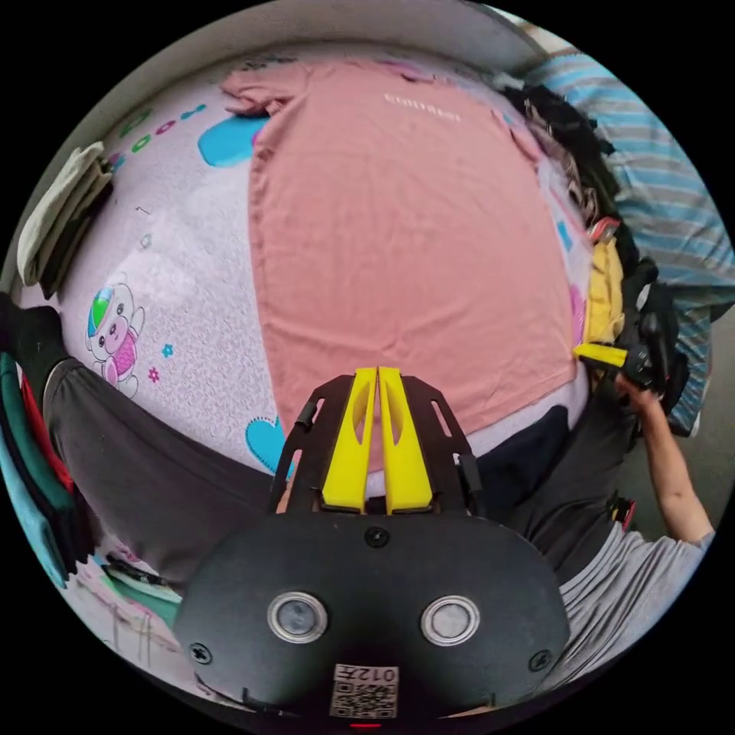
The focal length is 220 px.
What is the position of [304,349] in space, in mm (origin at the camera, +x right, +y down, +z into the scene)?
(-69, -24, 210)

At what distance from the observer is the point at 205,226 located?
160 millimetres

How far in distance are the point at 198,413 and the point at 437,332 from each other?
285mm

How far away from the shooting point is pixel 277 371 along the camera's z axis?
20.4 cm

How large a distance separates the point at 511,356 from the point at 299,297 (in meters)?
0.302

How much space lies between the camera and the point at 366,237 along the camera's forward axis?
0.699ft

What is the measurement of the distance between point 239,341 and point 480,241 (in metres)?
0.335

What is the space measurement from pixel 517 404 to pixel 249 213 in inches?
17.94

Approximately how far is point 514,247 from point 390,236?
228 millimetres

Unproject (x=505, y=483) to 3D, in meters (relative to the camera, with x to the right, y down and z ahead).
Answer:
(0.220, 0.182, 0.288)

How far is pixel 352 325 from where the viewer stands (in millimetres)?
220

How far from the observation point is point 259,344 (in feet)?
0.644

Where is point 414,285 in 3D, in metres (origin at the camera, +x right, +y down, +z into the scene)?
(0.048, -0.100, 0.233)

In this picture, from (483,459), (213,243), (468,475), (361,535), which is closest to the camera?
(361,535)

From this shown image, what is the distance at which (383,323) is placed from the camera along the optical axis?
0.229 m

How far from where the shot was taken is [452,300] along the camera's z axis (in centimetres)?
24.9

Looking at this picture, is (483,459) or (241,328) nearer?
(241,328)

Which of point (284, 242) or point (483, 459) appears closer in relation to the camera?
point (284, 242)

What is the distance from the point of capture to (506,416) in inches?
11.90

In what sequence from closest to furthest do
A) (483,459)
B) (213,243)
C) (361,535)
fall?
(361,535) < (213,243) < (483,459)

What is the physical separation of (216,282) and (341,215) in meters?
0.153

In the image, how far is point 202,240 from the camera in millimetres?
162

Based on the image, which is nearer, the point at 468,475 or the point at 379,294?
the point at 468,475
